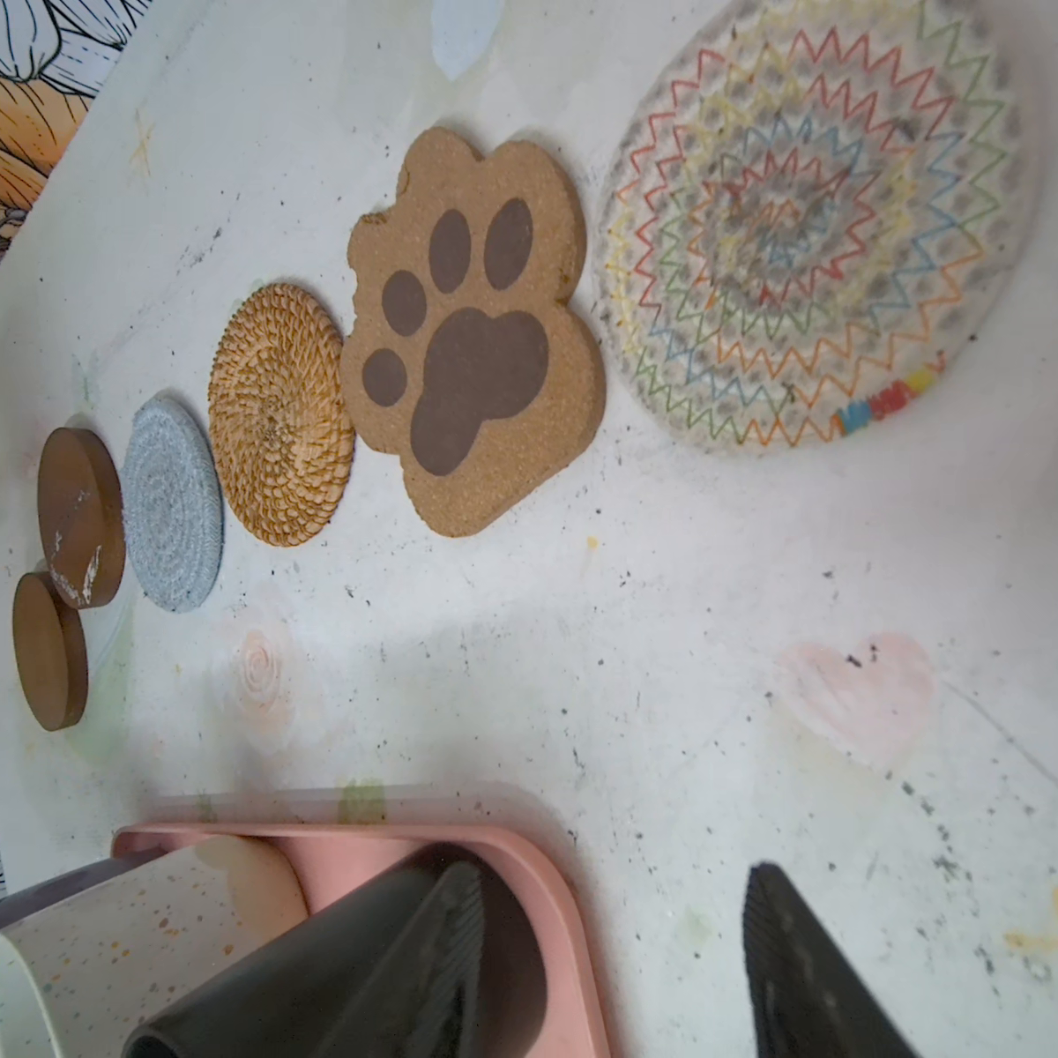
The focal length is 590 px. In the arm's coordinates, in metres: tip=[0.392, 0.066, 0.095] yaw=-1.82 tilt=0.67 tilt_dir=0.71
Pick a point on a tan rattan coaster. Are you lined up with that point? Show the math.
Tan rattan coaster: at (279, 409)
Where the gripper would land if it went straight down: (767, 728)
Gap right in the image: about -0.218 m
Gap up in the image: about 0.096 m
Image right, in the arm's axes = (cos(yaw), sin(yaw)) = (cos(-1.82), sin(-1.82)) = (-0.247, -0.969)
Image up, in the arm's axes = (-sin(yaw), cos(yaw)) = (0.969, -0.247)
Move = gap right * image right + gap up * image up = -0.218 * (-0.247, -0.969) + 0.096 * (0.969, -0.247) = (0.147, 0.188) m
Target = tip + move = (0.392, 0.066) + (0.147, 0.188) = (0.539, 0.254) m
Distance to move = sqrt(0.147^2 + 0.188^2) = 0.239 m
Lined up (within 0.02 m)? 0.239 >= 0.02, so no
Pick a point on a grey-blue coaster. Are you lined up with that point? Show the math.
Grey-blue coaster: at (173, 494)
Where the gripper would land if it went straight down: (767, 728)
Gap right in the image: about -0.318 m
Gap up in the image: about 0.061 m
Image right, in the arm's axes = (cos(yaw), sin(yaw)) = (cos(-1.82), sin(-1.82)) = (-0.247, -0.969)
Image up, in the arm's axes = (-sin(yaw), cos(yaw)) = (0.969, -0.247)
Move = gap right * image right + gap up * image up = -0.318 * (-0.247, -0.969) + 0.061 * (0.969, -0.247) = (0.138, 0.293) m
Target = tip + move = (0.392, 0.066) + (0.138, 0.293) = (0.530, 0.359) m
Distance to move = sqrt(0.138^2 + 0.293^2) = 0.324 m
Lined up (within 0.02 m)? 0.324 >= 0.02, so no
